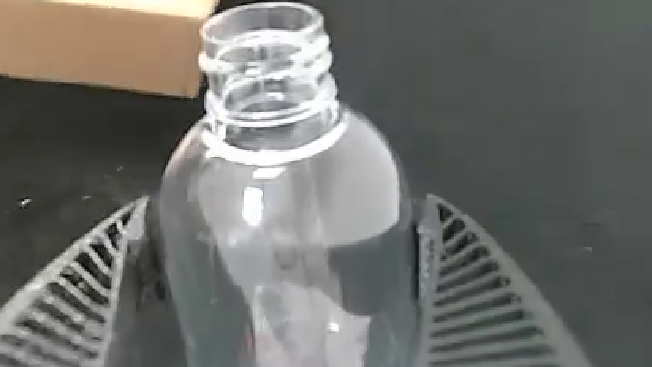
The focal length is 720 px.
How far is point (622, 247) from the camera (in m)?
0.260
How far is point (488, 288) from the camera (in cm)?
9.8
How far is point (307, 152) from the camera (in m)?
0.107
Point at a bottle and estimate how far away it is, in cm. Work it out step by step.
Location: (288, 245)
Opposite edges: (164, 268), (412, 232)
Apparent span = √((412 − 164)² + (268 − 232)²) = 251 px
Real span ≈ 4.1 cm
Distance from the camera = focal length × real span / apparent span = 720 × 4.1 / 251 = 11.8 cm
